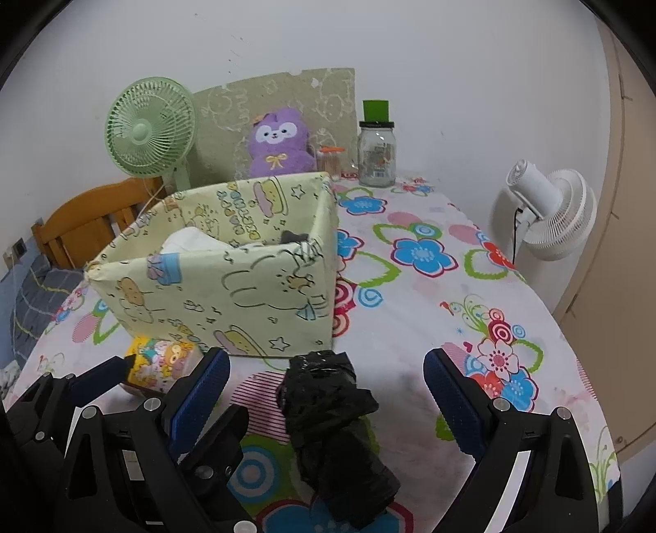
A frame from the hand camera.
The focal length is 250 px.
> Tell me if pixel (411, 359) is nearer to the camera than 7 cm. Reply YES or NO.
NO
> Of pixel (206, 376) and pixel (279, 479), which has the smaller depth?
I'd say pixel (206, 376).
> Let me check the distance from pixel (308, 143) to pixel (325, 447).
~61.1 cm
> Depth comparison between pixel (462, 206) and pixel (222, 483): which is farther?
Pixel (462, 206) is more distant.
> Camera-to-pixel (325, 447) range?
Somewhere near 10.4 cm.
